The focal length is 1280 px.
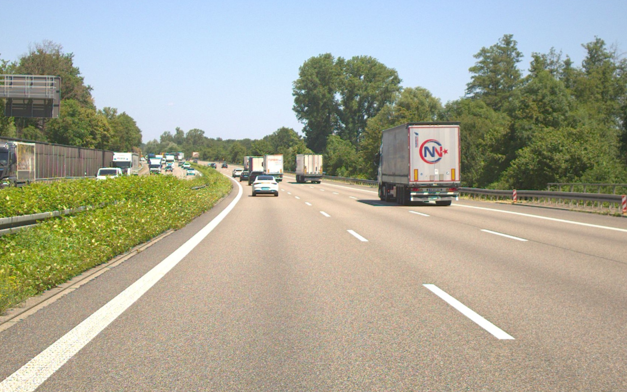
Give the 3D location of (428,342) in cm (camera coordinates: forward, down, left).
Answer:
(1171, 132, -105)

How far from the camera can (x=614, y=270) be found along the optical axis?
20433mm

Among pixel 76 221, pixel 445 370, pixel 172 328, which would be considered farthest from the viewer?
pixel 76 221

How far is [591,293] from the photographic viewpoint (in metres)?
16.6

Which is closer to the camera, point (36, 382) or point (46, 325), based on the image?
point (36, 382)

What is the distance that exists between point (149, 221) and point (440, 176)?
33873 mm

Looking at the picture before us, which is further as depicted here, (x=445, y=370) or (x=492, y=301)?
(x=492, y=301)

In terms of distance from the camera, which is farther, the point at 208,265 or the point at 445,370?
the point at 208,265

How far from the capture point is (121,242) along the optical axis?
911 inches

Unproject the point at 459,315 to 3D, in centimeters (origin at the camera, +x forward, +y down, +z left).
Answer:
(1384, 128, -158)

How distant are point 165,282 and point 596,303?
604cm

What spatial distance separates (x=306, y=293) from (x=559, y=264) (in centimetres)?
665

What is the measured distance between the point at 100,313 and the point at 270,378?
4.87m

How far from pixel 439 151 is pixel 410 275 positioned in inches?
1666

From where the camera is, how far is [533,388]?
30.2 ft

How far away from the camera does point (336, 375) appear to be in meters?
9.77

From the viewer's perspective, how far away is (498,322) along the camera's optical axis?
43.9ft

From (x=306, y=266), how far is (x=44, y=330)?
927 cm

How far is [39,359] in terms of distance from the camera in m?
10.5

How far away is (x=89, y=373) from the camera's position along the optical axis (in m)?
9.76

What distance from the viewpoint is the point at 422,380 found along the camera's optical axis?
9568 mm

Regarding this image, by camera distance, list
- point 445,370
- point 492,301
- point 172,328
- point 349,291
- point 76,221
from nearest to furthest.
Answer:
point 445,370 < point 172,328 < point 492,301 < point 349,291 < point 76,221

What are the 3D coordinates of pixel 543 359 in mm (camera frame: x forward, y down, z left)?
(10588, 1336, -1892)
